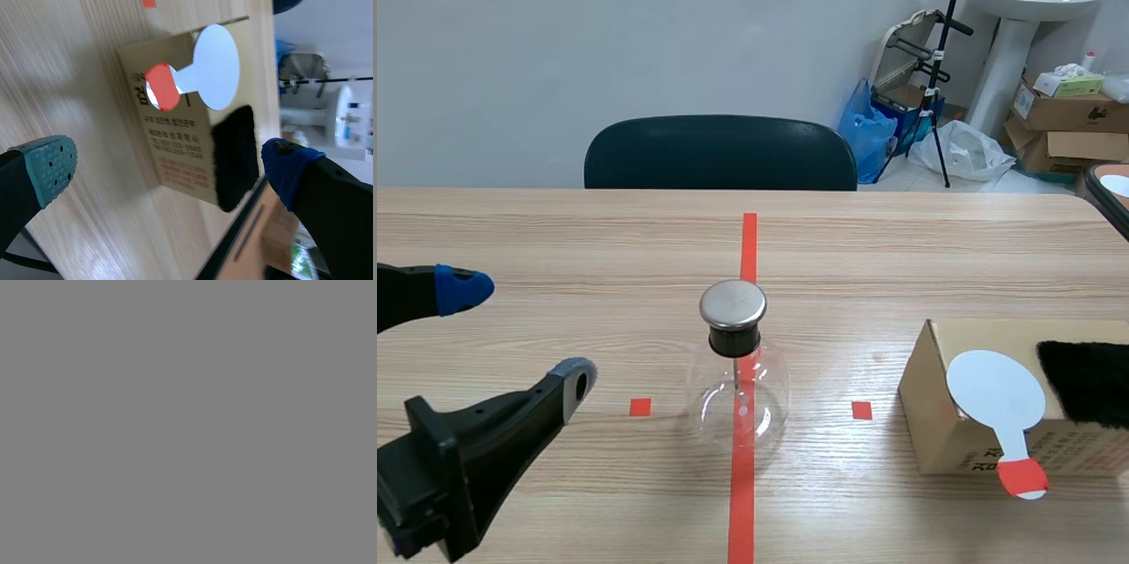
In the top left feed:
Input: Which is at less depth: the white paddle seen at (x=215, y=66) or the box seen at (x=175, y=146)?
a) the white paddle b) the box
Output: a
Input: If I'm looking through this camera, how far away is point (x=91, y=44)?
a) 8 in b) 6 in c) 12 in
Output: a
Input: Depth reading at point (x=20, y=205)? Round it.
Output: 3 in
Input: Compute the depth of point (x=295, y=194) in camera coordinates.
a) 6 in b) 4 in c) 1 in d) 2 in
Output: b
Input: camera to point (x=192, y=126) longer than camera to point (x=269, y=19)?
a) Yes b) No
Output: b
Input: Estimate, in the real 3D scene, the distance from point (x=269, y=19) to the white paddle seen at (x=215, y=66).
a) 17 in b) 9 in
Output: a
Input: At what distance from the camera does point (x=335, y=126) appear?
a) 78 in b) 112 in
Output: a
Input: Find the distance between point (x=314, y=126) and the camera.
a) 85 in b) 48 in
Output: a
